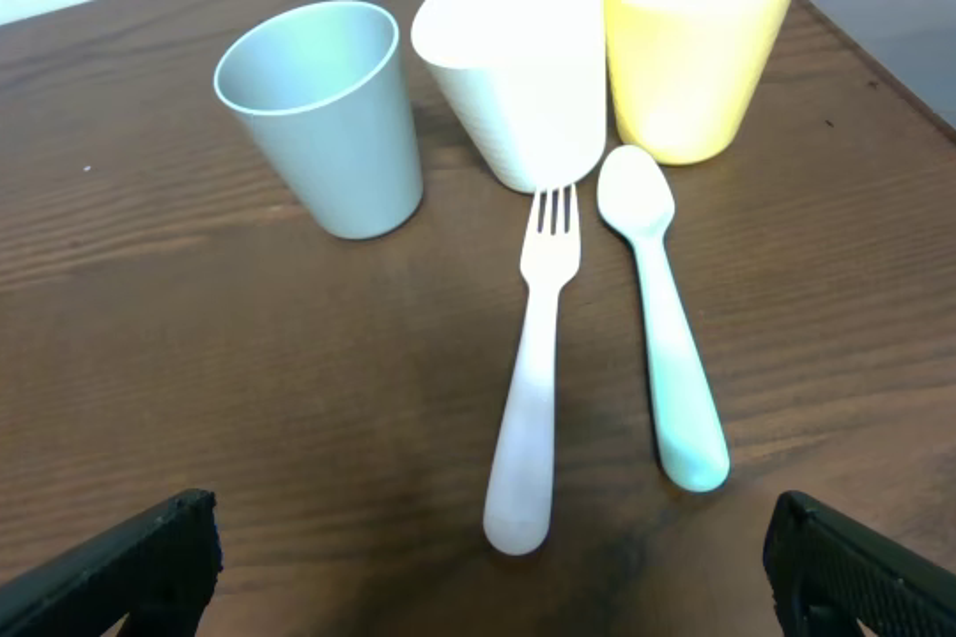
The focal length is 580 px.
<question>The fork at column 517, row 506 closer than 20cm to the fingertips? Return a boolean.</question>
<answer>True</answer>
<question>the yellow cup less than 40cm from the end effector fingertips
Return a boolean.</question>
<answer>True</answer>
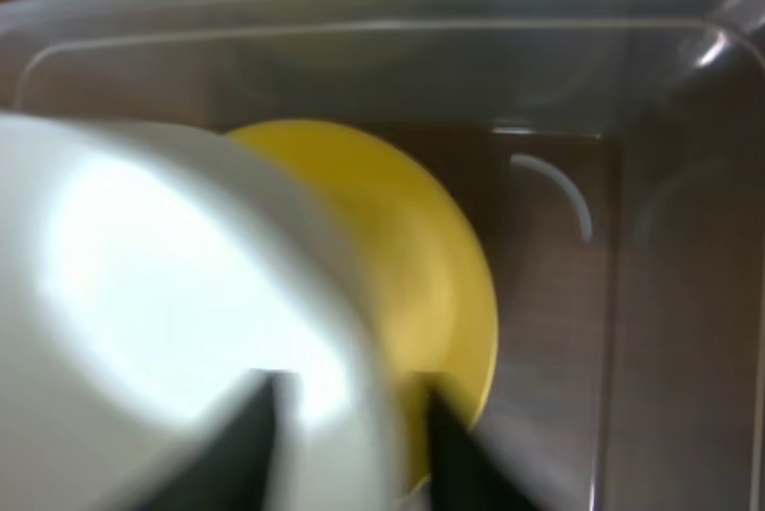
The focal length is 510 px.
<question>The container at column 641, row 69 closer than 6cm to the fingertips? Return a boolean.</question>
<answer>False</answer>
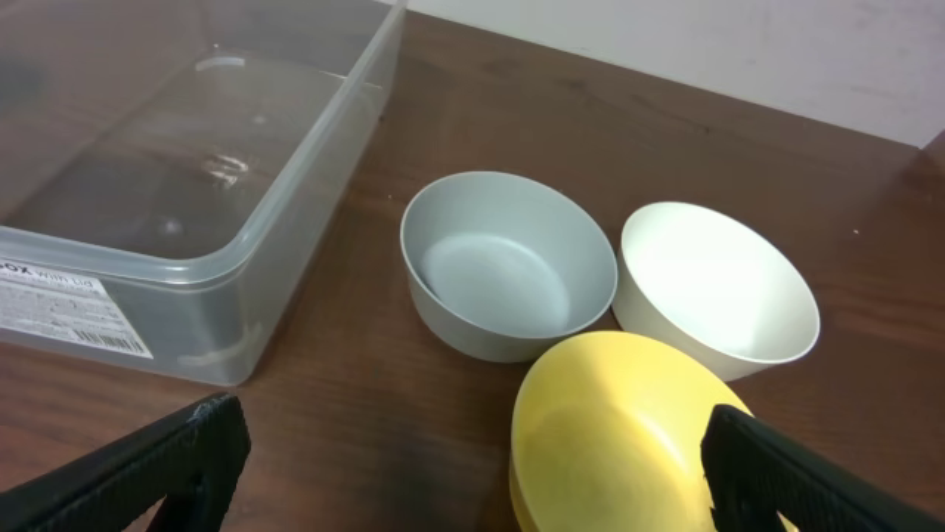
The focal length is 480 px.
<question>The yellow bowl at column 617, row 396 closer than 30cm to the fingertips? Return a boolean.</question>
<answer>True</answer>
